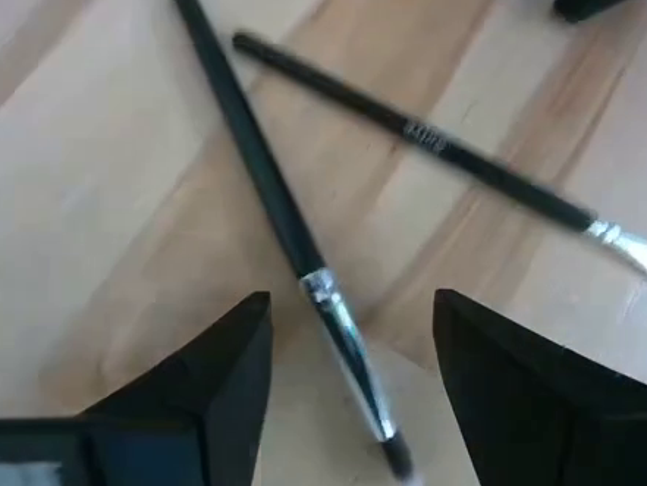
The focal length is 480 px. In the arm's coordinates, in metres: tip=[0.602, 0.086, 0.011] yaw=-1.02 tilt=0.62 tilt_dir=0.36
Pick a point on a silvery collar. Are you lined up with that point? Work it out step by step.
Silvery collar: at (323, 289)
Going straight down, the gripper lands at: (355, 317)
Error right in the picture ≈ -0.007 m
Error up in the picture ≈ 0.007 m
Picture right, in the arm's axes = (cos(yaw), sin(yaw)) = (cos(-1.02), sin(-1.02)) = (0.523, -0.852)
Picture up, in the arm's axes = (-sin(yaw), cos(yaw)) = (0.852, 0.523)
Move = error right × picture right + error up × picture up = -0.007 × (0.523, -0.852) + 0.007 × (0.852, 0.523) = (0.002, 0.010) m
Goal = tip + move = (0.602, 0.086) + (0.002, 0.010) = (0.604, 0.096) m
Distance to move = √(0.002² + 0.010²) = 0.010 m
Lined up (within 0.02 m)? 0.010 < 0.02, so yes
